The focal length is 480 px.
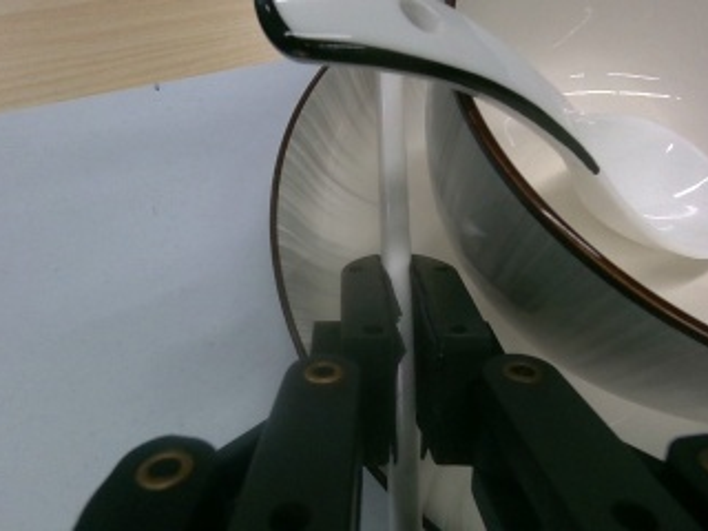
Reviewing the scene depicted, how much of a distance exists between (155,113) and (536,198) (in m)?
0.136

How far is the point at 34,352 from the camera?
0.121 m

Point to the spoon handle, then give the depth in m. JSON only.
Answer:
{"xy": [379, 51], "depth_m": 0.061}

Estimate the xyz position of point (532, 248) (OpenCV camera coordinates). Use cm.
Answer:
(2.7, -0.2, 7.2)

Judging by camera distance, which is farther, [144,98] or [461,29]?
[144,98]

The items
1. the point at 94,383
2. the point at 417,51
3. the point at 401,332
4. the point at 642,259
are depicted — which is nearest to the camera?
the point at 417,51

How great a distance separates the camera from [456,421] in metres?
0.076

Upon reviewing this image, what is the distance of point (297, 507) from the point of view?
4.9cm

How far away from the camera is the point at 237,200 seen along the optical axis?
0.483 ft

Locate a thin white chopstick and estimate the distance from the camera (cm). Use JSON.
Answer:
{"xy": [392, 200], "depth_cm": 10.2}

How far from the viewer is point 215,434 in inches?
4.62

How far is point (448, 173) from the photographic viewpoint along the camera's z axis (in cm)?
8.7

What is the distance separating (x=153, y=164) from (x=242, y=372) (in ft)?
0.240

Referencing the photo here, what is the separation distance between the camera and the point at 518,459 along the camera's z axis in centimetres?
5.8

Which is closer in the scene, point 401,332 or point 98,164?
point 401,332

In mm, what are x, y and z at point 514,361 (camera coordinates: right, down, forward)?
(24, 14, 72)

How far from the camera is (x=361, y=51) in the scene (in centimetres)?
6.1

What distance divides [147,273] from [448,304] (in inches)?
3.54

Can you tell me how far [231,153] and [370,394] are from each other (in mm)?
105
